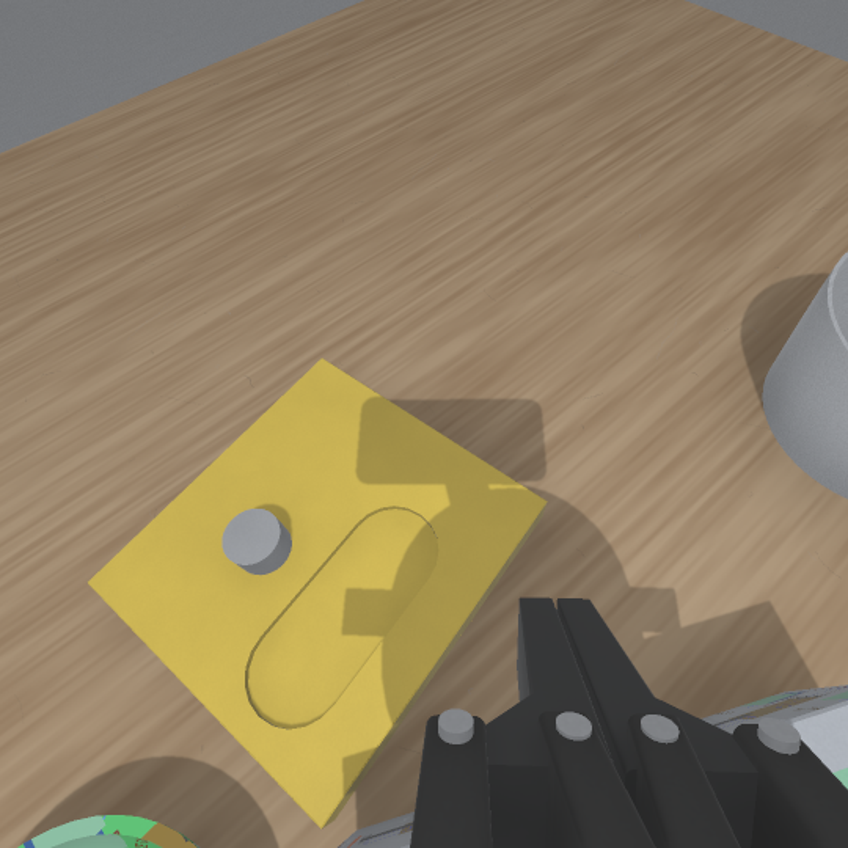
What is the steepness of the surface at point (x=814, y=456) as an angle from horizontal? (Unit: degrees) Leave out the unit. 84
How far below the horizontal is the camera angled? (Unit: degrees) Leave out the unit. 60
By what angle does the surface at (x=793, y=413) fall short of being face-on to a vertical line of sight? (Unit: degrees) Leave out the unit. 85
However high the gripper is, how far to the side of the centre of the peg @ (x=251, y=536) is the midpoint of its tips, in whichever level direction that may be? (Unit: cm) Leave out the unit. 10.8
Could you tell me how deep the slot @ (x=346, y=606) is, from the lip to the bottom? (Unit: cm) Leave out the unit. 0.3
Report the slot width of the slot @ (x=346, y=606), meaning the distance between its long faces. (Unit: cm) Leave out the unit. 3.7
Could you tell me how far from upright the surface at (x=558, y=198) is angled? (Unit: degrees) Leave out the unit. 90
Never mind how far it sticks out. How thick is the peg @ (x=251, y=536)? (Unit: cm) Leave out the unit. 2.2
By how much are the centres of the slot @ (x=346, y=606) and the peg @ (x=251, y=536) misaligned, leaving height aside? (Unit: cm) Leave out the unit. 4.2
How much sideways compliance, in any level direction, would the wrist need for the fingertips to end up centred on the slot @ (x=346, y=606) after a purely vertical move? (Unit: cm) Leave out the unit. 6.7
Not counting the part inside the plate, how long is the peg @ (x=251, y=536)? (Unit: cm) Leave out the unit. 1.5
